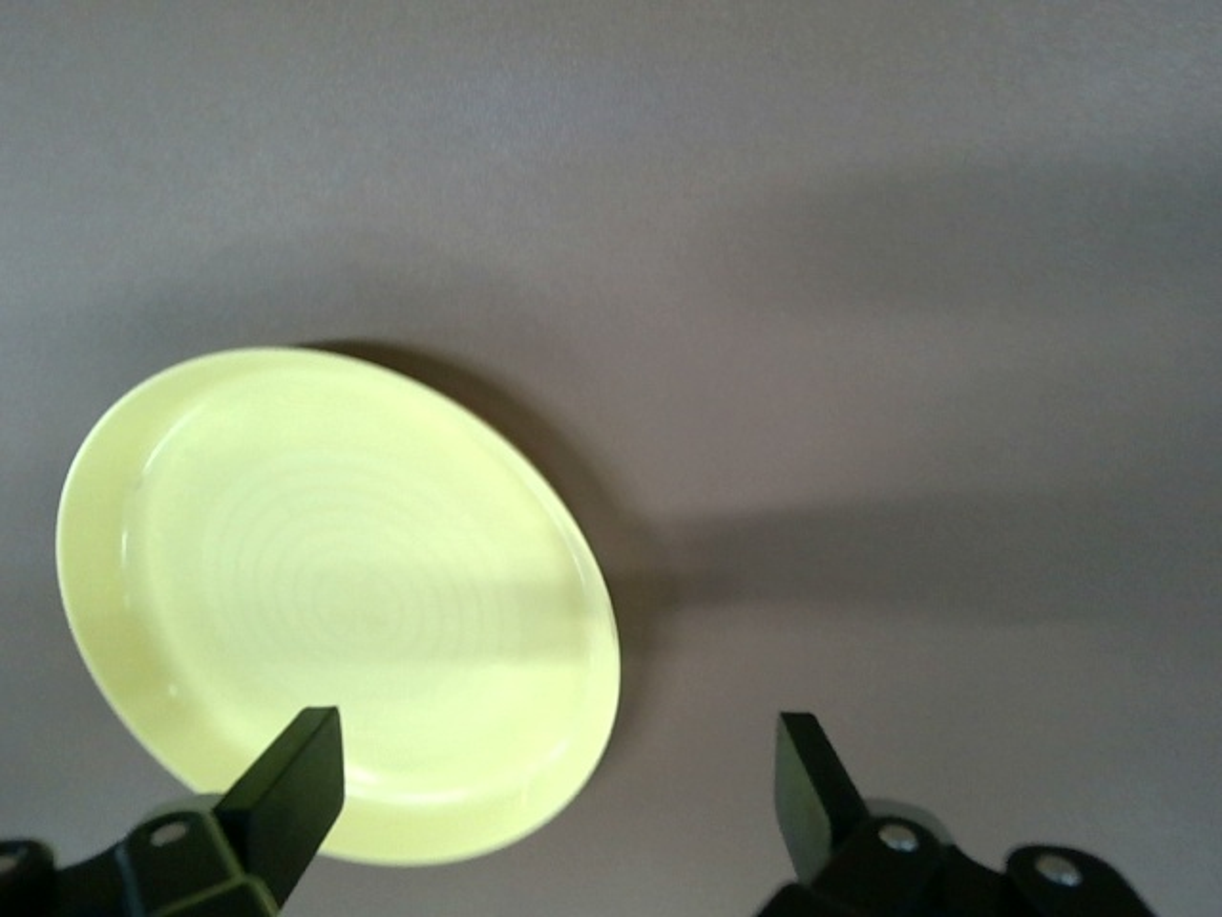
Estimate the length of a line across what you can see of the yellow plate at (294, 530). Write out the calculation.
Physical size ≈ 18.3 cm
Edge pixels: (71, 471), (607, 731)
Size in the image = sqrt((607 - 71)^2 + (731 - 471)^2) = 596 px
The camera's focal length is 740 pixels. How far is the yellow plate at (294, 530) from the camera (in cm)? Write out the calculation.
Distance from the camera = focal length * physical size / size in the image = 740 * 18.3 / 596 = 22.7 cm
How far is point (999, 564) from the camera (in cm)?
20.7
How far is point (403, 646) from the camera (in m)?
0.243
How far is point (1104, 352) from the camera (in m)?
0.184
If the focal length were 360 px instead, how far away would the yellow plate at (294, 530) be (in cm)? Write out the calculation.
Distance from the camera = focal length * physical size / size in the image = 360 * 18.3 / 596 = 11.1 cm
